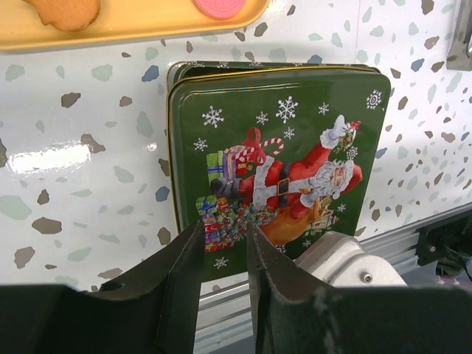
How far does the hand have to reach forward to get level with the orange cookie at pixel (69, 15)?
4.5 inches.
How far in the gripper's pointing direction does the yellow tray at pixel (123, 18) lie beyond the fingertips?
5.5 inches.
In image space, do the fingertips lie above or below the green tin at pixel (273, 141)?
Below.
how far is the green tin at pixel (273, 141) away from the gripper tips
3.3 inches.
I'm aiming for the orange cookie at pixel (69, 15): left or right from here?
Left.
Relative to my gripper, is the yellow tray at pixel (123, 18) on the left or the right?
Left.
